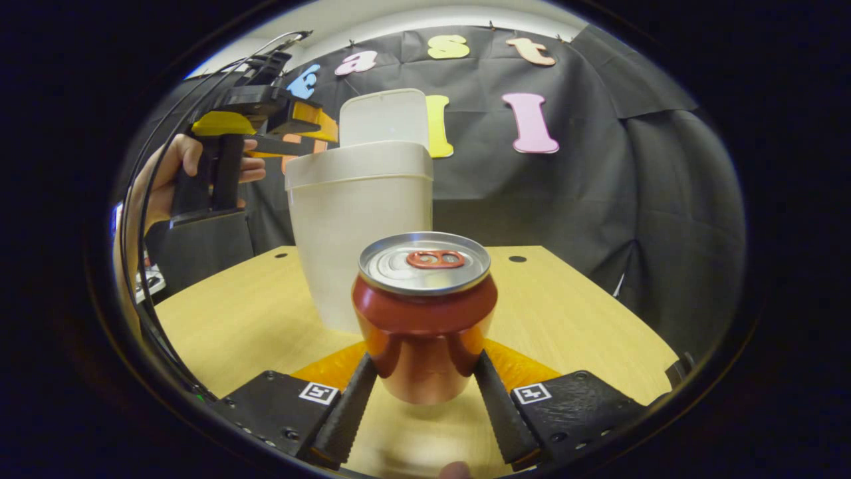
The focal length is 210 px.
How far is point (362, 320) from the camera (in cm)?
8.1
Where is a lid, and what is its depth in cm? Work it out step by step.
Location: (423, 263)
Endpoints: (359, 263), (490, 263)
Size in the image = 490 - 359 = 131 px
Actual size ≈ 5.5 cm
Distance from the camera = focal length · actual size / size in the image = 210 · 5.5 / 131 = 8.8 cm
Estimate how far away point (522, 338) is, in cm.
27.1
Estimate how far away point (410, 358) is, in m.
0.08
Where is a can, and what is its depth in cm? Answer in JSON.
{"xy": [423, 290], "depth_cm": 7.1}
